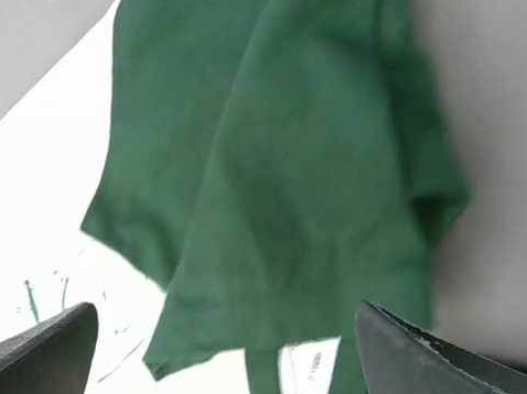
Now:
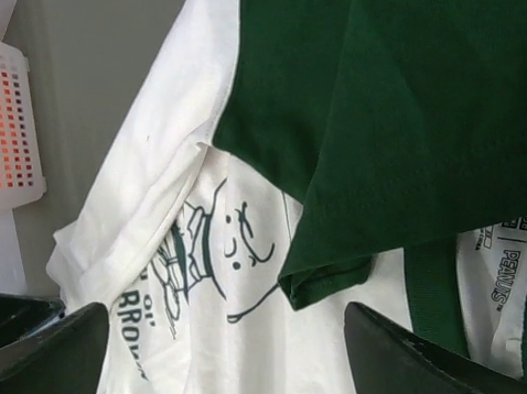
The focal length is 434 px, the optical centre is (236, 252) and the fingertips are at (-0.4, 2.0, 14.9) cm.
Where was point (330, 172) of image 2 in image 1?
[188, 282]
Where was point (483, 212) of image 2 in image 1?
[300, 335]
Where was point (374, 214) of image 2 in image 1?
[223, 323]
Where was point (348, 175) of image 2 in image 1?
[204, 288]
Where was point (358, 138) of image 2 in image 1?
[213, 261]
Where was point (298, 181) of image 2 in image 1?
[159, 275]
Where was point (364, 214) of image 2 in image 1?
[215, 322]
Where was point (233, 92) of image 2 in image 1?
[101, 186]
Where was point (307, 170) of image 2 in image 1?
[167, 267]
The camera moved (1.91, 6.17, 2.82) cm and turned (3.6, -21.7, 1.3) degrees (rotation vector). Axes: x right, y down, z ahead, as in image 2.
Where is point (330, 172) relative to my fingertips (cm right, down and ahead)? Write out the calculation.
Match in image 1: (188, 282)
Lens distortion: small
Corrected for the turn = (188, 282) rotated by (-3.6, 21.7, -1.3) degrees = (357, 310)
Disparity in y = 310 - 172 = 138 px
Pixels from centre = 310 - 252 = 58 px
Depth = (focal length · move down - pixels from centre · move ahead) / disparity = (434 · 6.17 - 58 · 2.82) / 138 = (2677.78 - 163.56) / 138 = 2514.22 / 138 = 18.2 cm
Right of the camera = (x - centre x) · depth / focal length = (330 - 236) · 18.2 / 434 = 3.9 cm
Down from the camera = (y - centre y) · depth / focal length = (172 - 252) · 18.2 / 434 = -3.4 cm
From the fingertips = (right, down, depth) - fingertips = (3.9, -3.4, 18.2) - (-0.4, 2.0, 14.9) = (4.3, -5.4, 3.3) cm
Between the fingers? no
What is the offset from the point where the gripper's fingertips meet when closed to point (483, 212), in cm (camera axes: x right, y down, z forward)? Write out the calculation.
Match in image 1: (300, 335)
Lens distortion: small
Corrected for the turn = (300, 335) rotated by (-3.6, 21.7, -1.3) degrees = (493, 375)
Disparity in y = 375 - 212 = 163 px
Pixels from centre = 375 - 252 = 123 px
Depth = (focal length · move down - pixels from centre · move ahead) / disparity = (434 · 6.17 - 123 · 2.82) / 163 = (2677.78 - 346.86) / 163 = 2330.92 / 163 = 14.3 cm
Right of the camera = (x - centre x) · depth / focal length = (483 - 236) · 14.3 / 434 = 8.1 cm
Down from the camera = (y - centre y) · depth / focal length = (212 - 252) · 14.3 / 434 = -1.3 cm
From the fingertips = (right, down, depth) - fingertips = (8.1, -1.3, 14.3) - (-0.4, 2.0, 14.9) = (8.5, -3.3, -0.6) cm
Between the fingers? no
